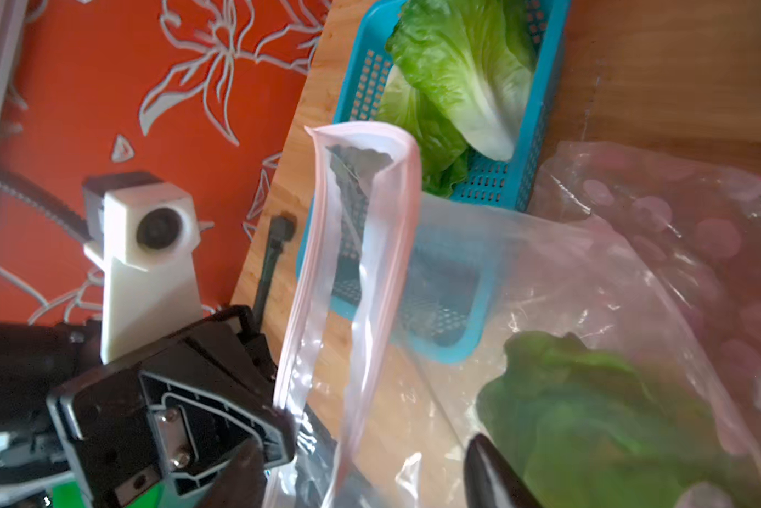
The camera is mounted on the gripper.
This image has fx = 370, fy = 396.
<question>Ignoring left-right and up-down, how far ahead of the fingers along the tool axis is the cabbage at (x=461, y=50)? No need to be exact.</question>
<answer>Approx. 31 cm.</answer>
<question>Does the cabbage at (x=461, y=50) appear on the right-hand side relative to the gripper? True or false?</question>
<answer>True</answer>
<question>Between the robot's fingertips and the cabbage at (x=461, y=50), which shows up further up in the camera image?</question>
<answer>The cabbage at (x=461, y=50).</answer>
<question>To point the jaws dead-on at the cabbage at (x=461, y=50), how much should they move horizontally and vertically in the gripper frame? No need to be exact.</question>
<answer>Right 8 cm and up 9 cm.</answer>
